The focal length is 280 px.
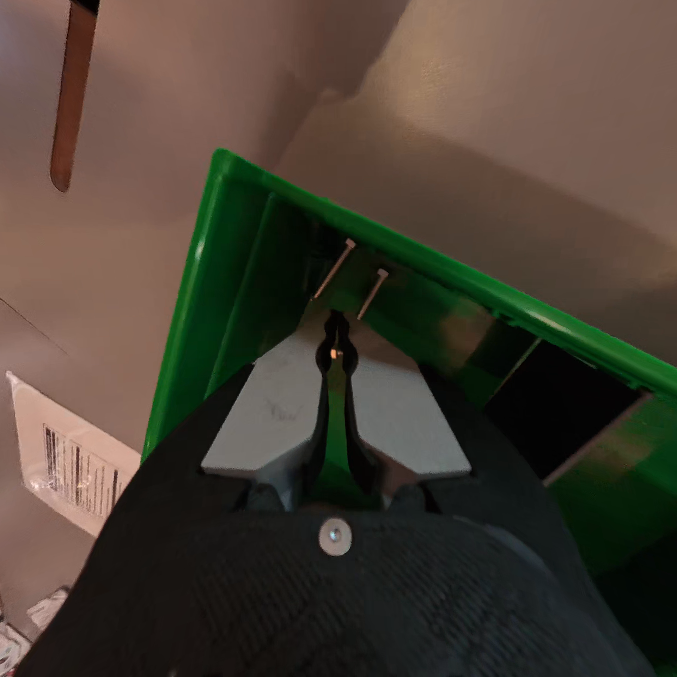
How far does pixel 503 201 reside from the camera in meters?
0.15

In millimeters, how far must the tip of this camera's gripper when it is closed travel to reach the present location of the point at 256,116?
127

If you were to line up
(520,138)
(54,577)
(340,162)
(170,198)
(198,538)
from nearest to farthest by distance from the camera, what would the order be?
(198,538)
(520,138)
(340,162)
(170,198)
(54,577)

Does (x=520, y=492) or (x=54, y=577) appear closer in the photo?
(x=520, y=492)

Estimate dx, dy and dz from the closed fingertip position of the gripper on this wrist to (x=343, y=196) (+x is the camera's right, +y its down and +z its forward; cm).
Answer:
(0.4, -6.9, 1.5)

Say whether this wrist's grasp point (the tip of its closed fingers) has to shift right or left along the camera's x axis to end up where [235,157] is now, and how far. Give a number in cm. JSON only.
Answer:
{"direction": "left", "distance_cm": 2.8}

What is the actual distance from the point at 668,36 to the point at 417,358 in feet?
0.56

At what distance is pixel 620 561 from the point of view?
0.19 meters

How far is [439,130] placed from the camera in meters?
0.14

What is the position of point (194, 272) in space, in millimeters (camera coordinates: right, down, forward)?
(-47, -22, 93)

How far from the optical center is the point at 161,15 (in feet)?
0.54

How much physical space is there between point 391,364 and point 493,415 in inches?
4.13

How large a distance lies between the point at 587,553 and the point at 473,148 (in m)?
0.26

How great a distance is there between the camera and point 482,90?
135 millimetres

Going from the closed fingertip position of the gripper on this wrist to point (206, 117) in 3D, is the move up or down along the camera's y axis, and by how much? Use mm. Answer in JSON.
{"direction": "up", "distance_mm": 122}

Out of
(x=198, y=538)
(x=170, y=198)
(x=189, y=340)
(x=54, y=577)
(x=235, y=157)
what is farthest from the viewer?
(x=54, y=577)

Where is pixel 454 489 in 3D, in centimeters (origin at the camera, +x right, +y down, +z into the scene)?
(2.5, 3.2, 6.1)

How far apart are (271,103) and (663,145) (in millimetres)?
191

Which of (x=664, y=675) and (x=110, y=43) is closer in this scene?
(x=664, y=675)

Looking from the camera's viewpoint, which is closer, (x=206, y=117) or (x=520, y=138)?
(x=520, y=138)

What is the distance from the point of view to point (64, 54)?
19.0 cm

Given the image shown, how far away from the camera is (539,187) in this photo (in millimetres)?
140

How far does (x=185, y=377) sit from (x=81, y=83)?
23.0 cm

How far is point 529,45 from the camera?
4.94 inches

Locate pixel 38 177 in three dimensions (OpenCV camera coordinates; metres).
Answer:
(-0.242, -0.130, 0.229)

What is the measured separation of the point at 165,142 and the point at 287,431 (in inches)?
8.59

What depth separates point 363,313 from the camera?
0.599 ft
